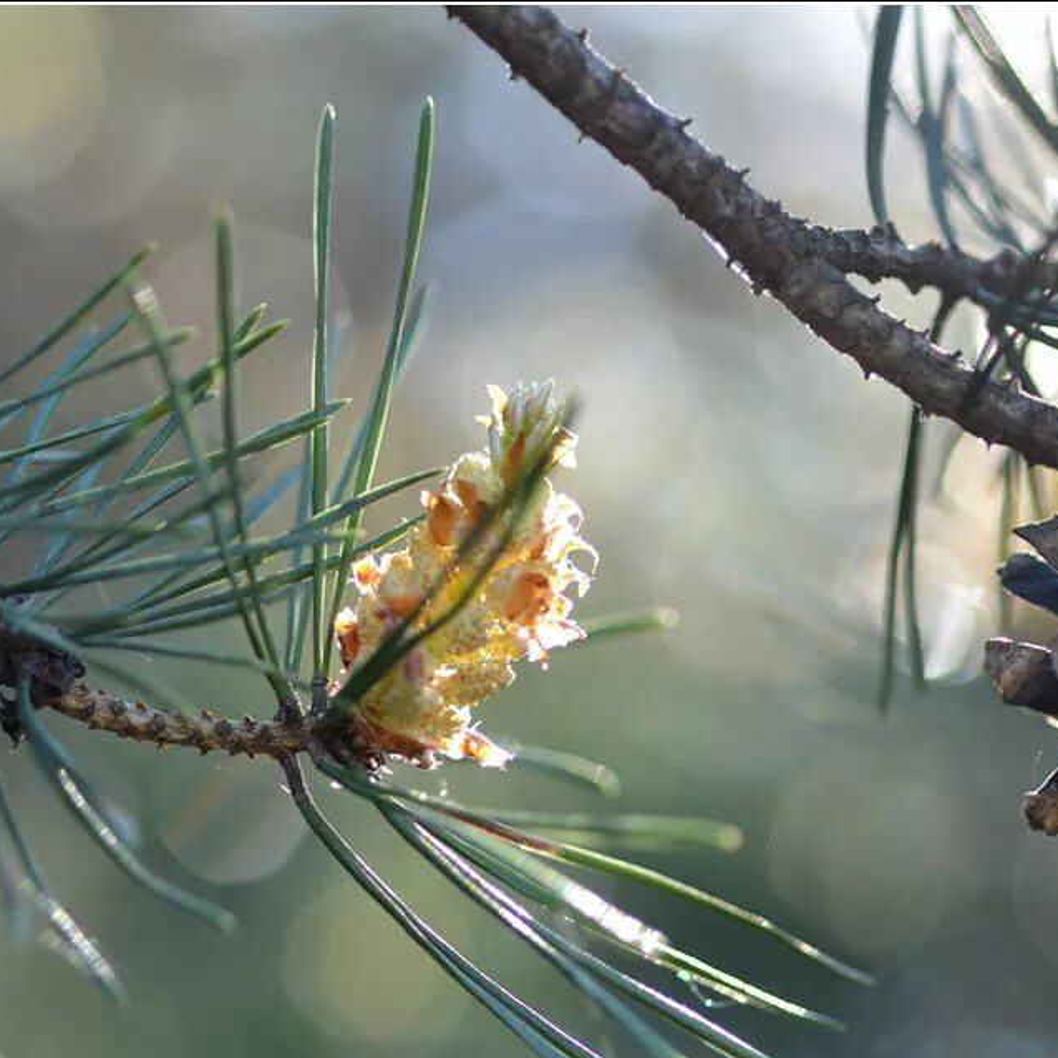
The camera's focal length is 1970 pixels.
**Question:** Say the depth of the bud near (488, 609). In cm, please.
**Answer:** It's 18cm away.

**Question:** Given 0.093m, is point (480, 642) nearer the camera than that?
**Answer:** no

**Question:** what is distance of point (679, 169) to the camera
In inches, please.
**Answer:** Somewhere near 7in.

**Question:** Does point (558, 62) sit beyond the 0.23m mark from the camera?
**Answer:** no

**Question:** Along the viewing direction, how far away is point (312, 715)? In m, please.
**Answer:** Point (312, 715) sits about 0.18m away.

